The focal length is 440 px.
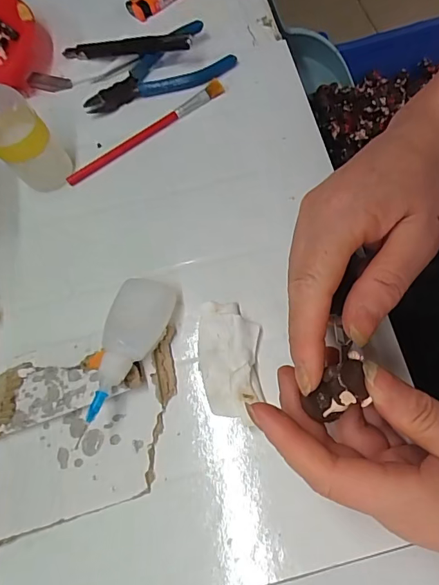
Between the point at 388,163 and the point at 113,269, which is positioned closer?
the point at 388,163

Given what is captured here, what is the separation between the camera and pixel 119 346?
270 millimetres

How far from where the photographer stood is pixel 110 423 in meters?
0.276

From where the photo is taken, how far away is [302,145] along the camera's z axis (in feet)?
1.110

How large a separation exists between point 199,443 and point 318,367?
108 millimetres

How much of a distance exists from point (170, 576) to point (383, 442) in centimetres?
13.3

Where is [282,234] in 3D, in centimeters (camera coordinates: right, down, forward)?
(4.7, -4.0, 31.2)

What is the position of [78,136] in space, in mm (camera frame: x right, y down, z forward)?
(-107, -123, 384)

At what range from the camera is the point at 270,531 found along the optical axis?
0.769 ft

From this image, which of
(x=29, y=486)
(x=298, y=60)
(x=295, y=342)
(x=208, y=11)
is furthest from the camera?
(x=298, y=60)

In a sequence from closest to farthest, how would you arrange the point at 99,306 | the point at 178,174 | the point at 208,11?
the point at 99,306
the point at 178,174
the point at 208,11

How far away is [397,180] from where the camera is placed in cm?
19.5

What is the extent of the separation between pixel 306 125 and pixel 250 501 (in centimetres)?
27.0

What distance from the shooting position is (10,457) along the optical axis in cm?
28.0

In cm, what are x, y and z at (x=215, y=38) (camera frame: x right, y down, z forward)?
(0.2, -22.9, 41.8)

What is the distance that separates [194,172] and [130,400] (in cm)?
17.5

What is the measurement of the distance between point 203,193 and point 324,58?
0.596 metres

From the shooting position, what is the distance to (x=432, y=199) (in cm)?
19.7

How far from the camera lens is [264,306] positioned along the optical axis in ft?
0.958

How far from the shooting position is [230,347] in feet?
0.919

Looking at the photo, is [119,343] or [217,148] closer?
[119,343]

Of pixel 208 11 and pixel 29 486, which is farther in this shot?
pixel 208 11

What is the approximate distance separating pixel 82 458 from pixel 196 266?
5.39 inches
